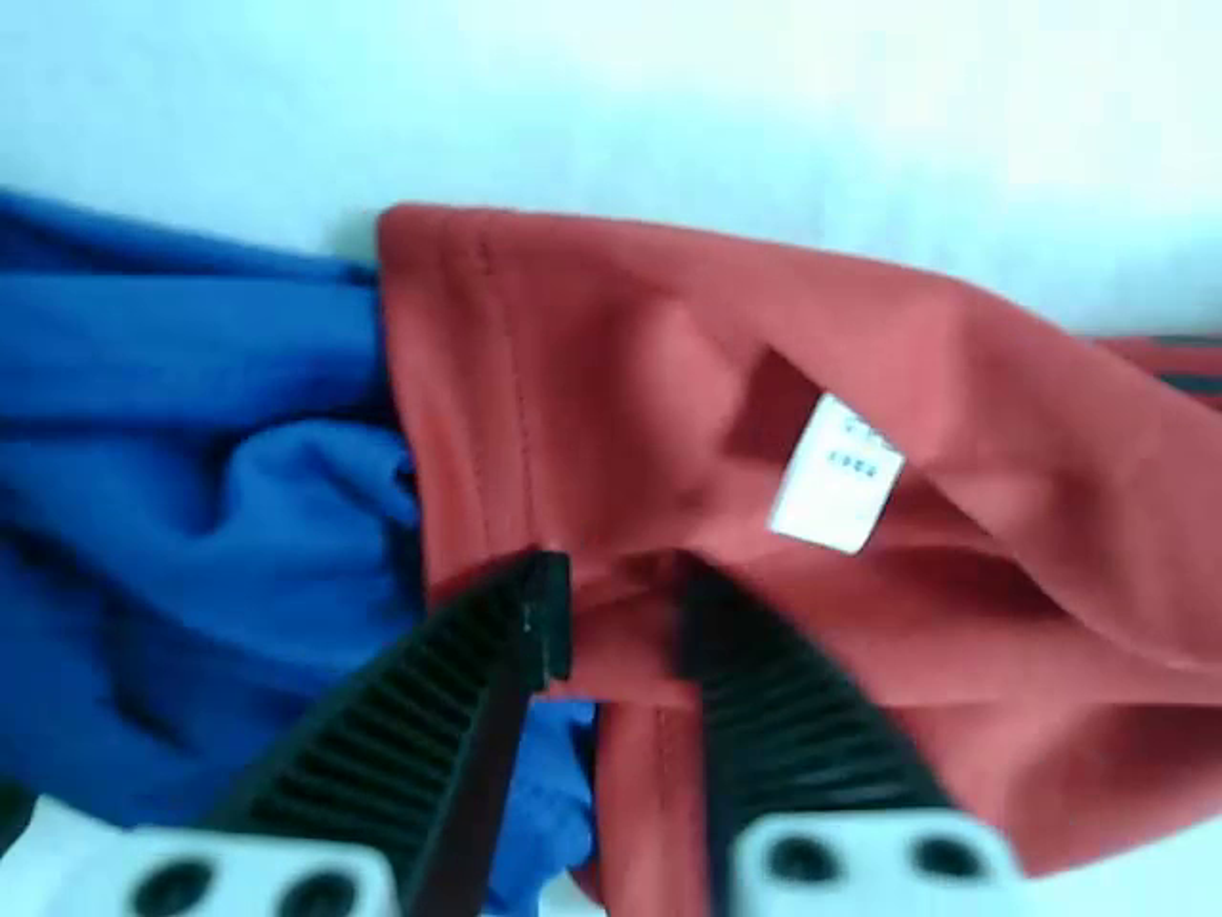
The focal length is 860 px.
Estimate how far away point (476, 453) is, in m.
0.120
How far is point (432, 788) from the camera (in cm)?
8.7
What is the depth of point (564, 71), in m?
0.111
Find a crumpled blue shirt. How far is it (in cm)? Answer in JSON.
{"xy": [174, 575], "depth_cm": 11.3}
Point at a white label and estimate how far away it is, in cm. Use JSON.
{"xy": [839, 472], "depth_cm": 12.2}
